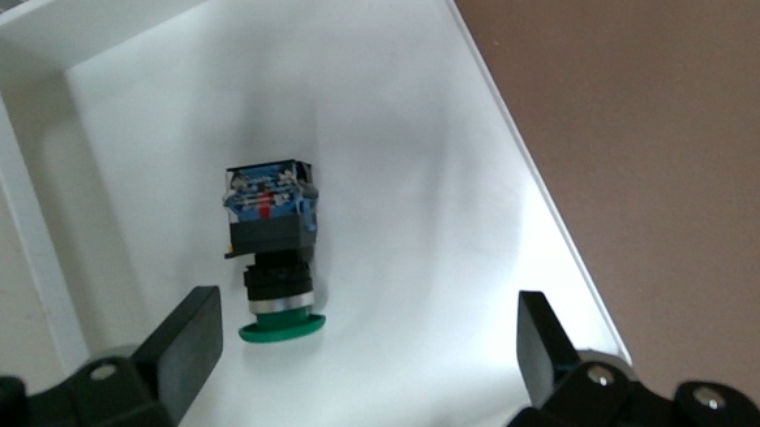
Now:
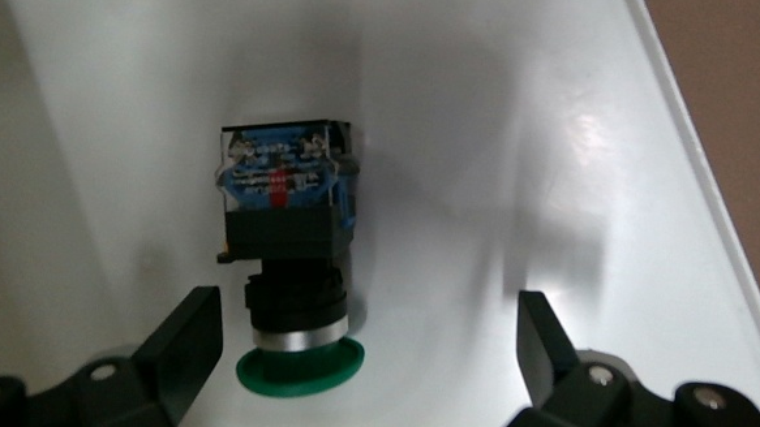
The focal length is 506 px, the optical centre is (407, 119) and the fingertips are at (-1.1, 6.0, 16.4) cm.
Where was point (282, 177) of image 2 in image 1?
[266, 198]
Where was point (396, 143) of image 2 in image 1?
[343, 176]
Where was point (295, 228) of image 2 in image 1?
[275, 230]
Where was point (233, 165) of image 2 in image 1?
[234, 193]
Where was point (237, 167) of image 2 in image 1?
[237, 194]
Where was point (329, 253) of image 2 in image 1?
[298, 244]
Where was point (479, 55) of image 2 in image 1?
[393, 117]
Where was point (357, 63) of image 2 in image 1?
[314, 124]
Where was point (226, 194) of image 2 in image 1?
[230, 212]
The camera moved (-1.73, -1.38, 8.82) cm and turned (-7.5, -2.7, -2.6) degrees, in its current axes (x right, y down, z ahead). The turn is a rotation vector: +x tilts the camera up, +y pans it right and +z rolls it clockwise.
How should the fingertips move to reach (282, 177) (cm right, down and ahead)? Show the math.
Same point in image 1: (266, 198)
Lens distortion: small
Corrected for the turn = (266, 198) rotated by (7.5, 2.7, 2.6) degrees = (291, 125)
Disparity in y = 125 - 177 = -52 px
Pixels from centre = 125 - 119 = 6 px
Depth = (focal length * move down - pixels from centre * move ahead) / disparity = (506 * (-1.38) - 6 * 8.82) / (-52) = (-698.28 - 52.92) / (-52) = -751.2 / (-52) = 14.4 cm
Right of the camera = (x - centre x) * depth / focal length = (282 - 407) * 14.4 / 506 = -3.6 cm
Down from the camera = (y - centre y) * depth / focal length = (177 - 119) * 14.4 / 506 = 1.7 cm
From the fingertips = (right, down, depth) - fingertips = (-3.6, 1.7, 14.4) - (-1.1, 6.0, 16.4) = (-2.5, -4.3, -2.0) cm
Is that point where the fingertips would close? no
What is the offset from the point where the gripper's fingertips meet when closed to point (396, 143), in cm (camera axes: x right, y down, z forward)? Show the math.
Same point in image 1: (343, 176)
Lens distortion: small
Corrected for the turn = (343, 176) rotated by (7.5, 2.7, 2.6) degrees = (366, 107)
Disparity in y = 107 - 143 = -36 px
Pixels from centre = 107 - 119 = -12 px
Depth = (focal length * move down - pixels from centre * move ahead) / disparity = (506 * (-1.38) - (-12) * 8.82) / (-36) = (-698.28 - (-105.84)) / (-36) = -592.44 / (-36) = 16.5 cm
Right of the camera = (x - centre x) * depth / focal length = (396 - 407) * 16.5 / 506 = -0.4 cm
Down from the camera = (y - centre y) * depth / focal length = (143 - 119) * 16.5 / 506 = 0.8 cm
From the fingertips = (right, down, depth) - fingertips = (-0.4, 0.8, 16.5) - (-1.1, 6.0, 16.4) = (0.7, -5.2, 0.1) cm
Is that point where the fingertips would close? no
